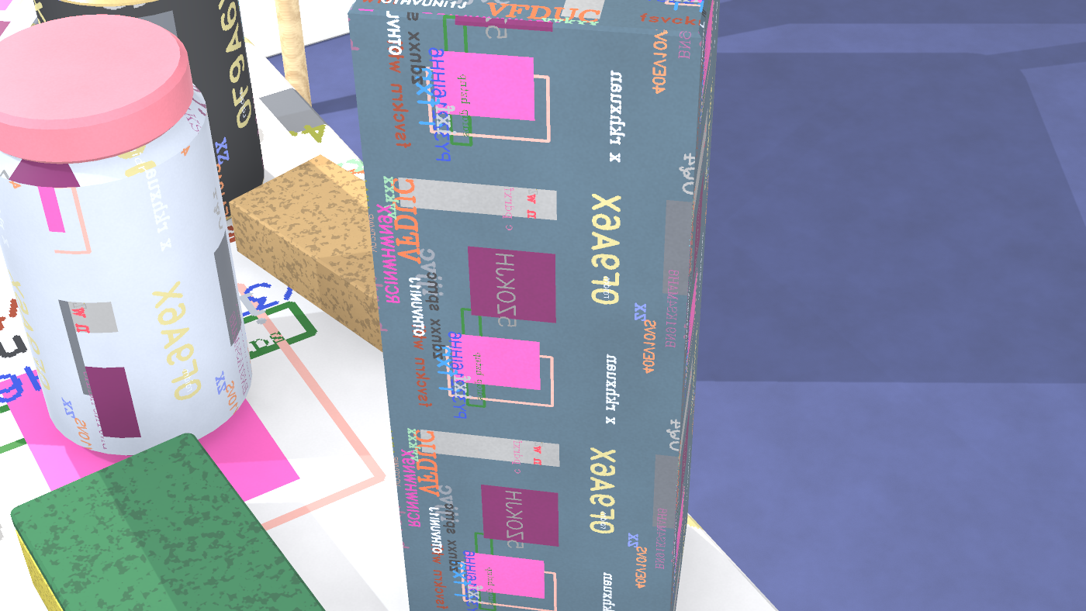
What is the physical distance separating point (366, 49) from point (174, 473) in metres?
0.193

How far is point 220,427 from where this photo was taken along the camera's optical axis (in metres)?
0.543

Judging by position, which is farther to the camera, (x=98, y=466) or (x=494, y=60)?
(x=98, y=466)

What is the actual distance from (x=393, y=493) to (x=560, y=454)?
0.422ft

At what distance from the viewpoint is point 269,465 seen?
528 mm

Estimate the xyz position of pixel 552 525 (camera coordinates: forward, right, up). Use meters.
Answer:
(0.420, 0.003, -0.058)

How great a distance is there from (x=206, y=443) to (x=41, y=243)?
0.099m

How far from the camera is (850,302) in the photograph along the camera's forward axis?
1682 millimetres

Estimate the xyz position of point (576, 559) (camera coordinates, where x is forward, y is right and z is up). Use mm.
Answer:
(427, 9, -68)

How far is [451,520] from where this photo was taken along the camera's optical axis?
425 mm

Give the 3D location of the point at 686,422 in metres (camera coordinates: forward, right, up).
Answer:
(0.428, 0.039, -0.032)

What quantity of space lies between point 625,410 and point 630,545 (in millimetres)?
49

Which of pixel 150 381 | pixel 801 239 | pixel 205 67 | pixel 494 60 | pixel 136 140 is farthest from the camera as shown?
pixel 801 239

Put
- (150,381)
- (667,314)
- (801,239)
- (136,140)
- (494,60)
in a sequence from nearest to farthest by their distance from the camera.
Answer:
(494,60), (667,314), (136,140), (150,381), (801,239)

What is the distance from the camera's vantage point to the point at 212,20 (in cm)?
58.1

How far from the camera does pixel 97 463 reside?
1.740 ft

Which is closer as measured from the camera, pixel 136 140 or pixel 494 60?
pixel 494 60

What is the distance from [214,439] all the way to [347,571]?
7.8 cm

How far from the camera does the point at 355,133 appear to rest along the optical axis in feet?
6.392

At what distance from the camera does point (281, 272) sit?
1.967 feet

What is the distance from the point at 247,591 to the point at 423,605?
0.050m

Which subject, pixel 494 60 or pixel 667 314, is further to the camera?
pixel 667 314

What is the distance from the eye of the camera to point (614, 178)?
13.64 inches
